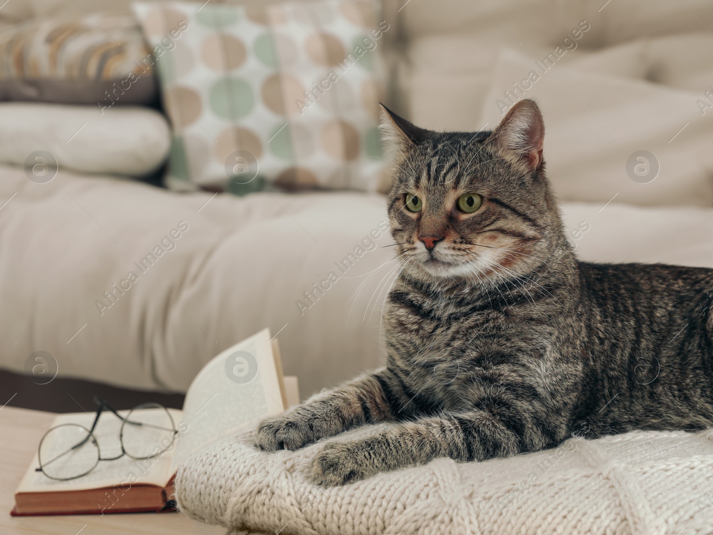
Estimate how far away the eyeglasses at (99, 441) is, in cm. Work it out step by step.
Endpoints: (36, 468), (178, 431)
Actual size ≈ 23.0 cm
Size in the image = √((178 - 36)² + (468 - 431)²) = 147 px
Focal length ≈ 580 px
Distance = focal length · actual size / size in the image = 580 · 23.0 / 147 = 90.7 cm
